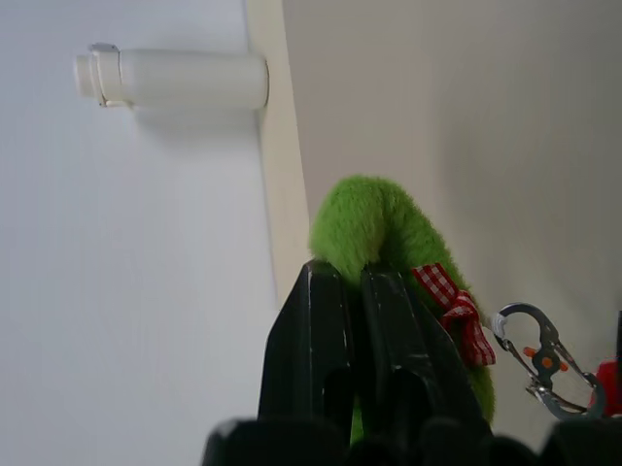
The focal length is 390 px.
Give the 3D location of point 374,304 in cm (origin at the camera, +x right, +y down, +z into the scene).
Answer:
(1.2, 1.3, 7.1)

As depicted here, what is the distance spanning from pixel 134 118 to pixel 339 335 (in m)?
0.62

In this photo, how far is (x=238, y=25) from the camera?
61.2 cm

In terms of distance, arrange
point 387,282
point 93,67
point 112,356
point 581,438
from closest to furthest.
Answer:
point 581,438 < point 387,282 < point 93,67 < point 112,356

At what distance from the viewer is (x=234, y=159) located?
0.63 metres

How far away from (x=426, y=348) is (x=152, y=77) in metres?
0.49

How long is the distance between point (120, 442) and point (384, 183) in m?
0.65

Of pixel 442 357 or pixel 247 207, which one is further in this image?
pixel 247 207

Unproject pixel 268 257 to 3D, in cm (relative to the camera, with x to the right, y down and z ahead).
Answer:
(-7.2, 3.7, 63.6)

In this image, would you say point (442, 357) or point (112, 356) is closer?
point (442, 357)

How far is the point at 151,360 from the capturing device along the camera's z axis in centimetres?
59.1

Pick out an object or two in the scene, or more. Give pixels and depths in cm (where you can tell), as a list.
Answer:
- metal clip (535, 349)
- green plush charm (365, 218): 9.3 cm

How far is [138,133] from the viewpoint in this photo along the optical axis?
0.59 metres

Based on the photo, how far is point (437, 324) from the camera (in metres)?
0.07

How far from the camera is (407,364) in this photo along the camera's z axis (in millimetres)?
61

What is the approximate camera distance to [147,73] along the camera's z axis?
0.45 m

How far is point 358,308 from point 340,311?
0.037 feet

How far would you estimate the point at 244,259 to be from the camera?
62.9 cm
